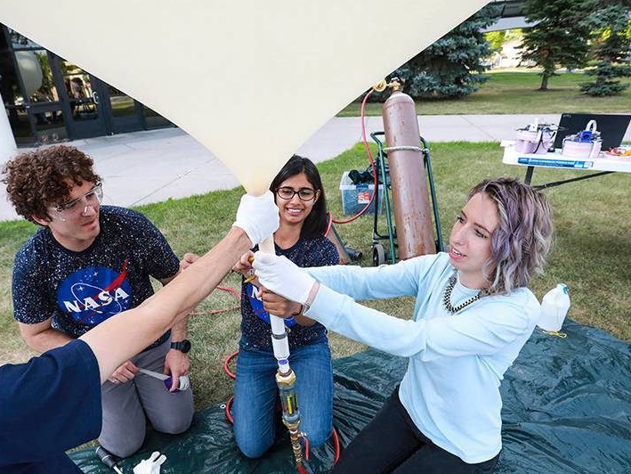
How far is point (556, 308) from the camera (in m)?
2.797
